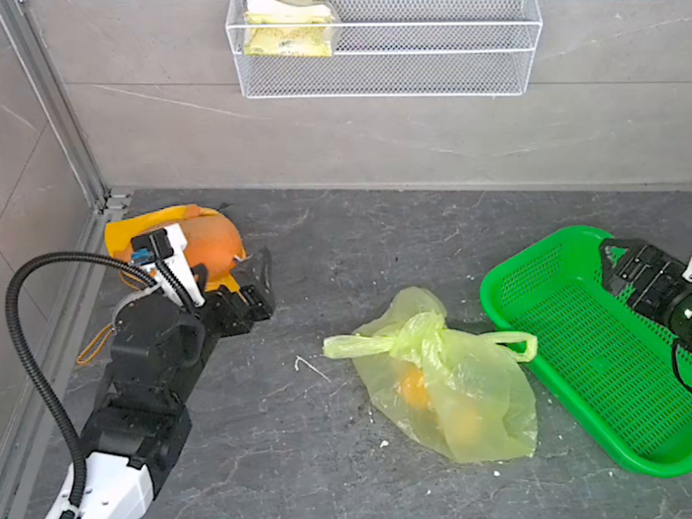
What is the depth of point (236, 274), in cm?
68.5
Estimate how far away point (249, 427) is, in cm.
93.0
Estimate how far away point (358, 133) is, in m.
1.172
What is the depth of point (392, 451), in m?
0.908
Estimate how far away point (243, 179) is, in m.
1.261
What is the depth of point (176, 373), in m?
0.626
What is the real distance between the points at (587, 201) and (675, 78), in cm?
26.2
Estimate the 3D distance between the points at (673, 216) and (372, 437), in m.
0.708
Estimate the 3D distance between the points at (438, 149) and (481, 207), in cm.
13.7
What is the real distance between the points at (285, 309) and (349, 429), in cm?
23.6
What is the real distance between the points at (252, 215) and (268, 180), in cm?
10.3
